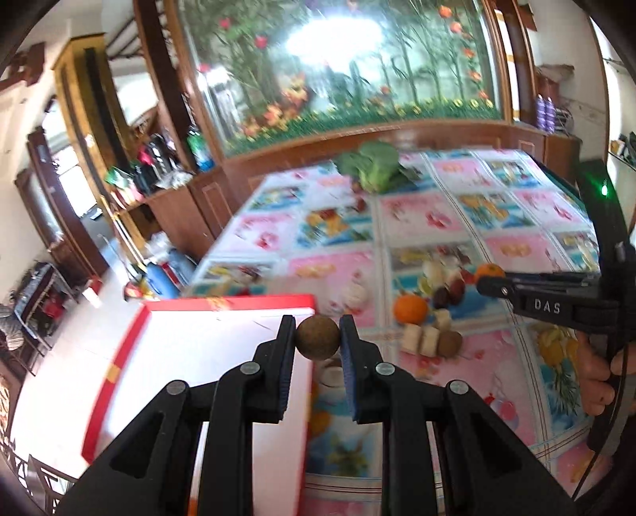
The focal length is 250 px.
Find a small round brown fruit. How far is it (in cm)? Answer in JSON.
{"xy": [318, 337], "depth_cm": 11.1}
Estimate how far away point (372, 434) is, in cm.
15.4
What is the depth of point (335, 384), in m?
0.20
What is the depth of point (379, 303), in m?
0.26
